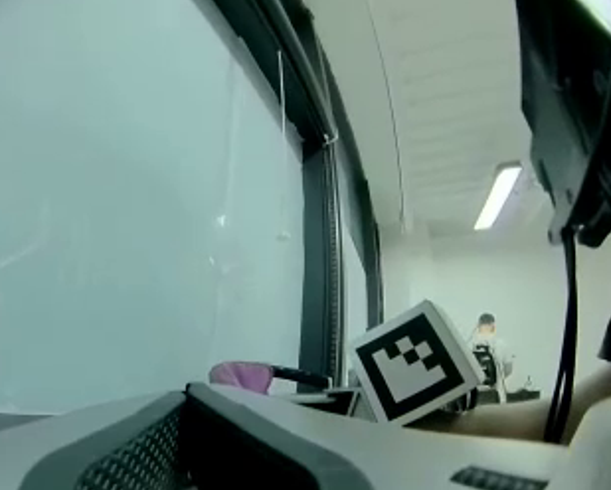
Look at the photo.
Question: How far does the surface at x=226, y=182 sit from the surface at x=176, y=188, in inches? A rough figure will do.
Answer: 5 inches

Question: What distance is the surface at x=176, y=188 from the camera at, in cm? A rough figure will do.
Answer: 33 centimetres

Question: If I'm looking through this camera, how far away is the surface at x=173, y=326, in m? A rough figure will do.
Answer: 0.29 metres

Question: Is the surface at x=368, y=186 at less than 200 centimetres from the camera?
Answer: No

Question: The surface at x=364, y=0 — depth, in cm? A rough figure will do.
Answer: 125 centimetres

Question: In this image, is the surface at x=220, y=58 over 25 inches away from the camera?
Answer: No

